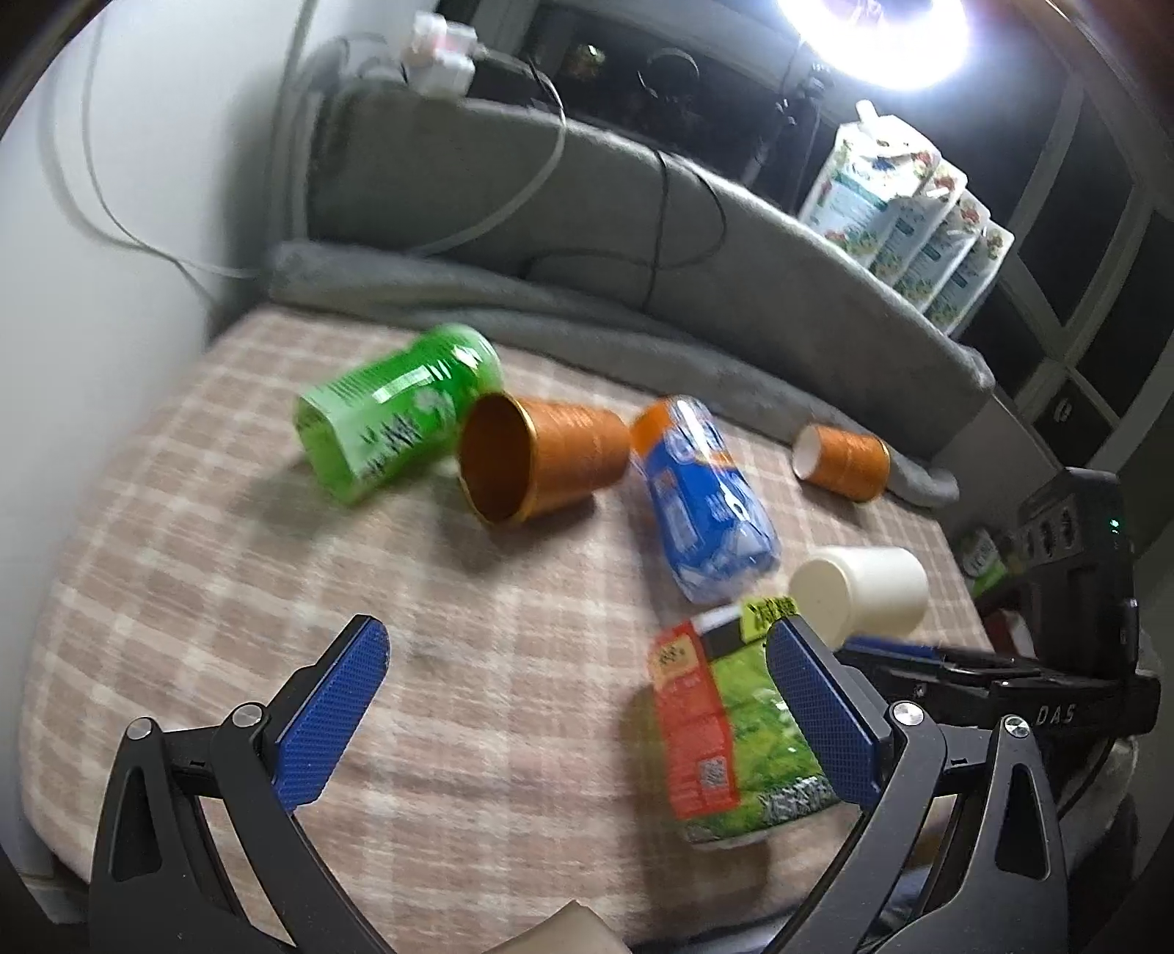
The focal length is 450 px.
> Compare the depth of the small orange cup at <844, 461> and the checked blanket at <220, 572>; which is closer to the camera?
checked blanket
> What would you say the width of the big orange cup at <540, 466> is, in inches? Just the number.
2.3
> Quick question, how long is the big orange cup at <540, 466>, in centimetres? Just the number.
9.5
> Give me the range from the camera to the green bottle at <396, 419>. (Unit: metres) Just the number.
0.206
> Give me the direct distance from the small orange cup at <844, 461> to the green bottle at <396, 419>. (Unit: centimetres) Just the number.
36.7
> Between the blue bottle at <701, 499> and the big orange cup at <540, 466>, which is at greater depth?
blue bottle
